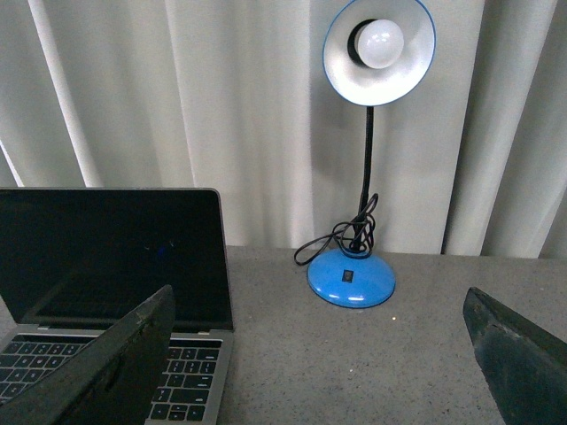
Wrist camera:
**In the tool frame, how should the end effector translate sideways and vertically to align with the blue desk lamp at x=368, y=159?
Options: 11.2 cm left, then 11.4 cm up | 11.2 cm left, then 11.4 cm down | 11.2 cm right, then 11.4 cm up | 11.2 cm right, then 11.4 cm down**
11.2 cm right, then 11.4 cm down

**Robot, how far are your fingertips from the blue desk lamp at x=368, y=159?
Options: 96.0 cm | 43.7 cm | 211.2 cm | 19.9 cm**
43.7 cm

